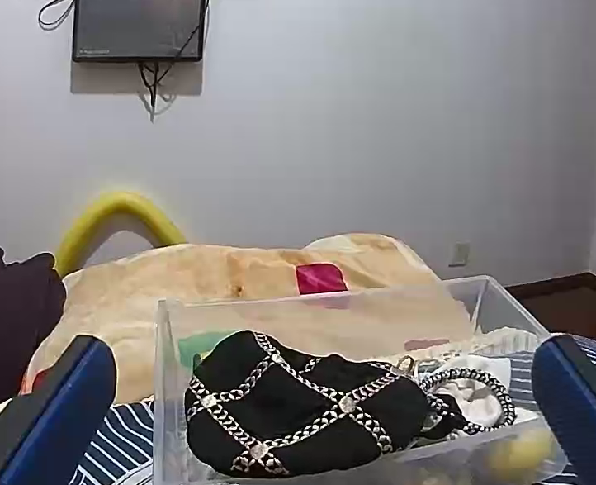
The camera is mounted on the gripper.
How far is the surface at (219, 164) from where the picture was taken? Round it.
about 1.6 meters
Is the surface at (371, 75) less than 4 meters away from where the picture was taken?
yes
Compute the depth of the surface at (154, 143) in camera coordinates. Round it.
about 1.5 meters
